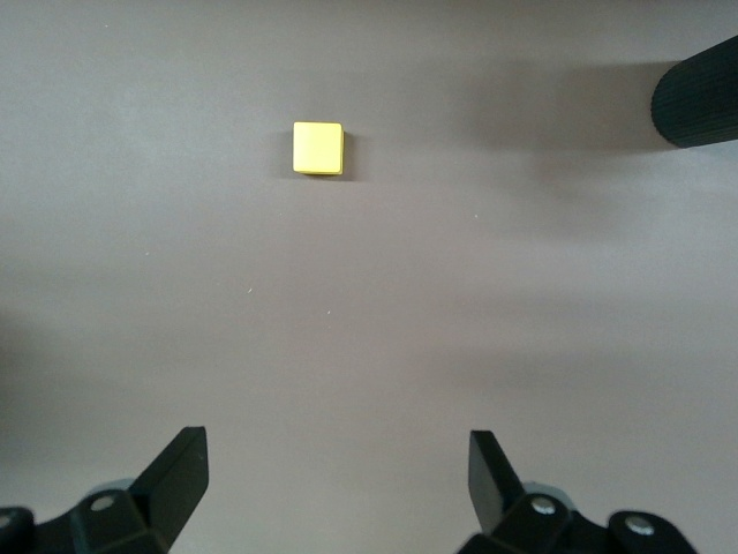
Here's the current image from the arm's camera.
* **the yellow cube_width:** 0.05 m
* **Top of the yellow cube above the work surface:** 0.05 m
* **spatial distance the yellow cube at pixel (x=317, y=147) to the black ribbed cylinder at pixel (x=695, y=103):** 0.37 m
